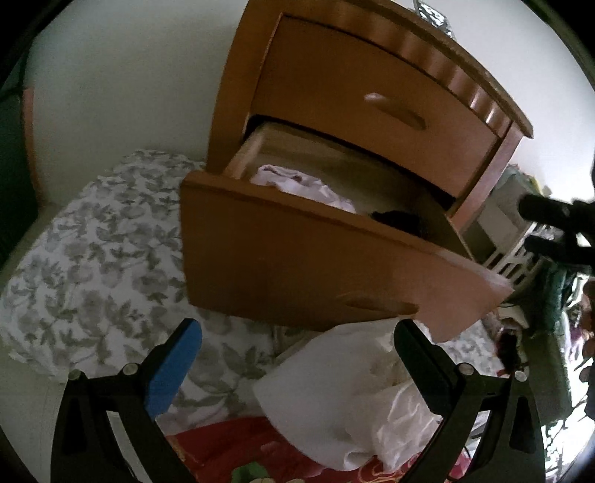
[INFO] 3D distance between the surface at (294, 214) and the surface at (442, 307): 20.1 cm
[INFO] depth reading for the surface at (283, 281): 18.5 cm
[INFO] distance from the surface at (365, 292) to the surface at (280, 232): 9.6 cm
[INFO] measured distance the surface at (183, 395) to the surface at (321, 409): 19.4 cm
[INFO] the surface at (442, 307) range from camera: 21.5 cm
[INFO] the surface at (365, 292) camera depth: 19.4 cm
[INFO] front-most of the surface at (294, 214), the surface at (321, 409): The surface at (294, 214)
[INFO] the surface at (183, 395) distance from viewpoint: 24.3 cm
